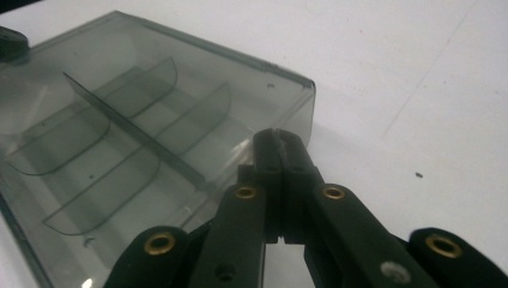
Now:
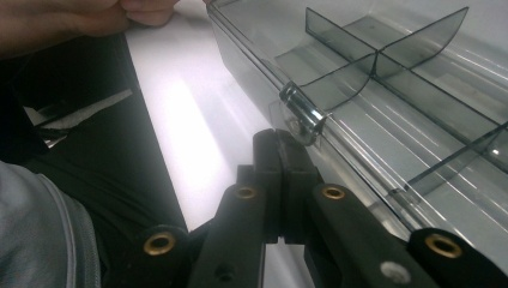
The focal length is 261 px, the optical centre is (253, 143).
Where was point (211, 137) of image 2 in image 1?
out of view
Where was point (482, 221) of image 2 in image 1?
[166, 203]
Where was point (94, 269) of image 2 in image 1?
out of view
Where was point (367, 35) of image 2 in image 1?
[131, 82]
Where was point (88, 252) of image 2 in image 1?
out of view
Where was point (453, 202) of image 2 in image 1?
[152, 195]
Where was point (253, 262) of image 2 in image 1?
on the gripper
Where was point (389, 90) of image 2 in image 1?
[134, 124]
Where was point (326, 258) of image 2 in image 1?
on the gripper
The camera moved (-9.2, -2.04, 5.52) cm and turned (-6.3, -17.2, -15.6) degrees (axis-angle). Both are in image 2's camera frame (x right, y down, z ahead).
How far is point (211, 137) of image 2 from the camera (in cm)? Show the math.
Match in image 1: out of view, so can't triangulate
Depth ≈ 14.3 cm
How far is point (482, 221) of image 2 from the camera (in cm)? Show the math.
Match in image 1: (166, 203)
Lens distortion: small
With the camera's turn undone = (166, 203) rotated by (6.3, 17.2, 15.6) degrees = (239, 158)
Disparity in x = 239 - 482 = -243 px
Pixels from centre = 239 - 253 = -14 px
Depth = (focal length × move right - pixels from centre × move ahead) / disparity = (261 × (-9.2) - (-14) × 5.52) / (-243) = (-2401.2 - (-77.28)) / (-243) = -2323.92 / (-243) = 9.6 cm
